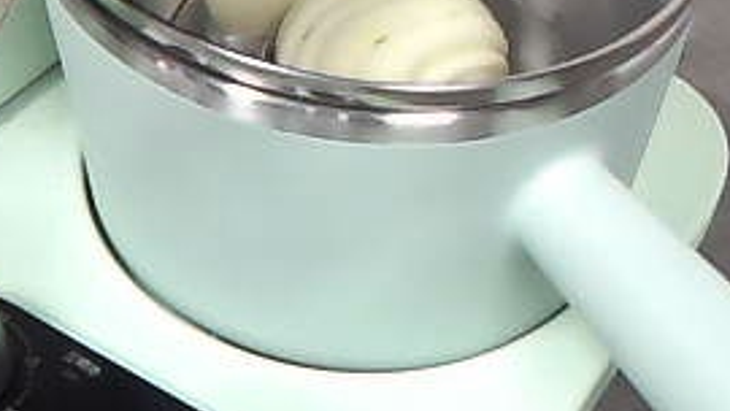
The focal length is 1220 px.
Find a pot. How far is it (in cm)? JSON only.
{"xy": [347, 225], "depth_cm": 26.4}
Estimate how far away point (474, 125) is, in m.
0.246
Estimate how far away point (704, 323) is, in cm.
24.3
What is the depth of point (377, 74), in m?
0.283
